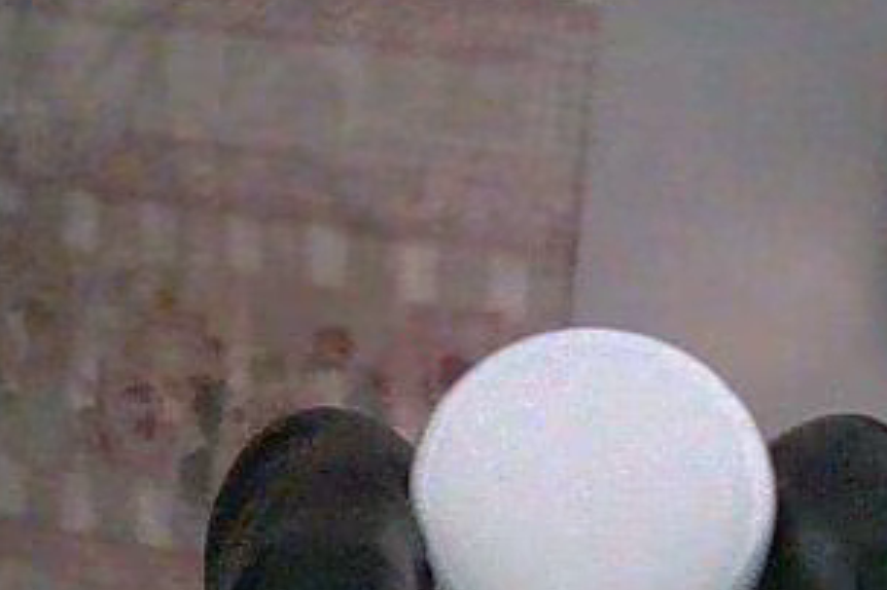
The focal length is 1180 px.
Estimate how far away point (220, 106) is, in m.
0.649
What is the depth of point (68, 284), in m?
0.697
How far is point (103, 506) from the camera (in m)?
0.730
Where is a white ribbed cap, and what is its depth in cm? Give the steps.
Position in the image: (593, 471)
Edges: (433, 565), (772, 478)
Apparent span = √((772 − 433)² + (565 − 478)²) = 350 px
Actual span ≈ 2.6 cm
Depth = focal length × actual span ÷ apparent span = 1180 × 2.6 ÷ 350 = 8.8 cm
